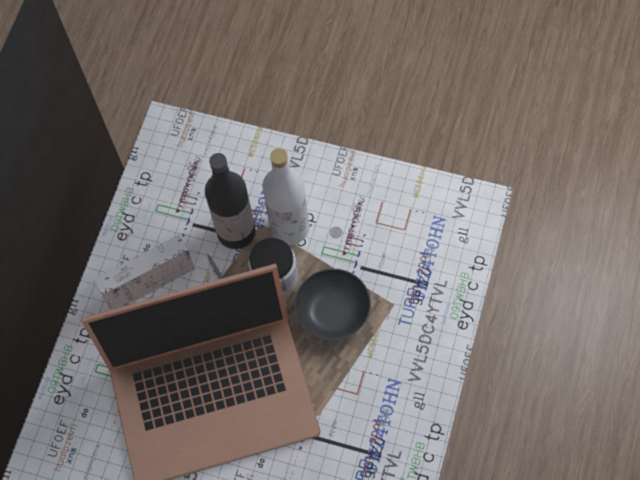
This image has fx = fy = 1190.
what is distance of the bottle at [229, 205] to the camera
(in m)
2.1 m.
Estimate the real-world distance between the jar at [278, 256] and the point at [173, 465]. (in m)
0.4 m.
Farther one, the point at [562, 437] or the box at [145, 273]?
The point at [562, 437].
